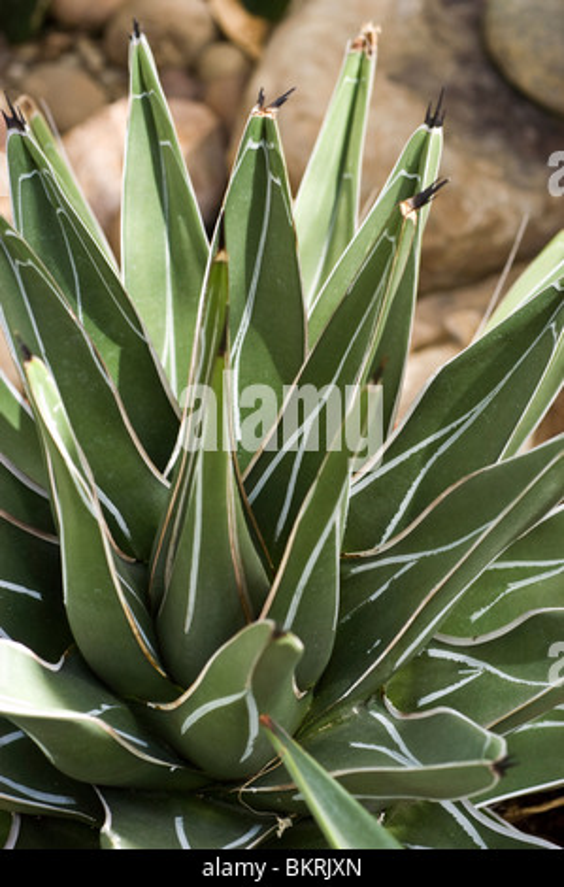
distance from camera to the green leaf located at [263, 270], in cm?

65.3 centimeters.

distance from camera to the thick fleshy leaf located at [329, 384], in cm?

60.8 centimeters.

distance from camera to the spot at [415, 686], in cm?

62.9 centimeters.

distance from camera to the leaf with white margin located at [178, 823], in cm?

59.3 centimeters.

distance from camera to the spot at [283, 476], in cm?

61.1 centimeters.

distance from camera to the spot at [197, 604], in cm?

57.2 centimeters.

